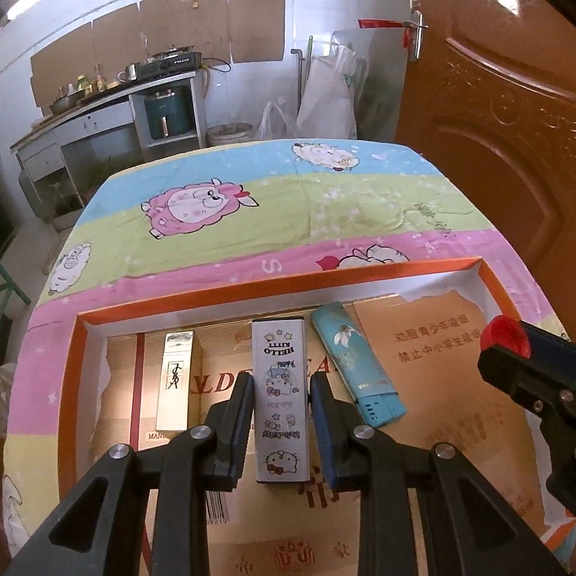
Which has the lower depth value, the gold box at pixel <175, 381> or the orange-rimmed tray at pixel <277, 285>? The gold box is closer.
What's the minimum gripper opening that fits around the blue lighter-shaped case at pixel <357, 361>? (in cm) Approximately 2.2 cm.
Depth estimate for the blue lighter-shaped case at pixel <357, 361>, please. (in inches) I'd estimate 5.7 in.
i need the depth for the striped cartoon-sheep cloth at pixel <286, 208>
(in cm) Somewhere near 25.6 cm.
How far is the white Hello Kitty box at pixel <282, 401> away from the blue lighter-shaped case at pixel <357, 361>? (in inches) Roughly 2.0 in.
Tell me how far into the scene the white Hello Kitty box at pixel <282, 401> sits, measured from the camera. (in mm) About 116 mm.
